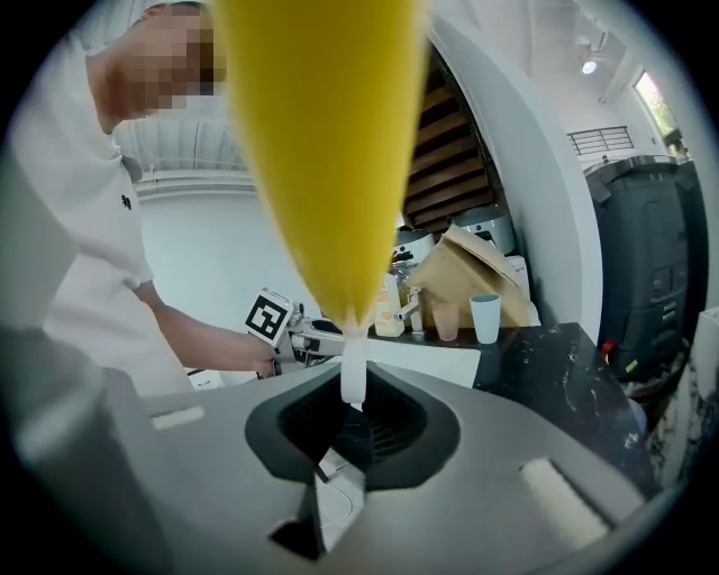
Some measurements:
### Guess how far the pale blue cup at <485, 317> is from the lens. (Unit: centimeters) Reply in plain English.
Somewhere near 37.2cm.

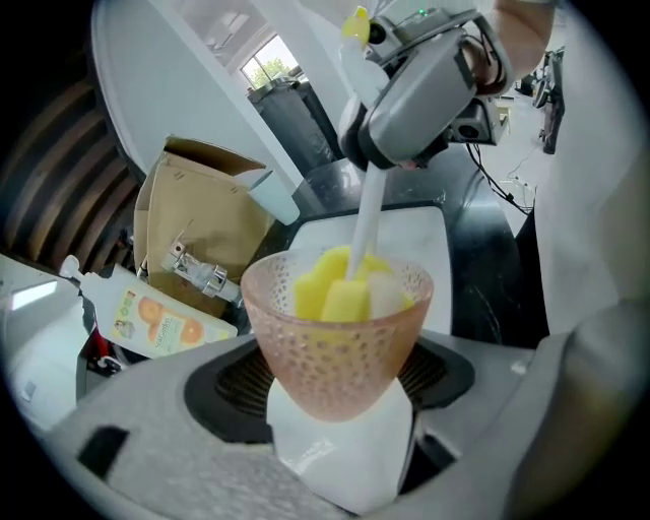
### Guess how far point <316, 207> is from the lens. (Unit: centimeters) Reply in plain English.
Somewhere near 36.9cm.

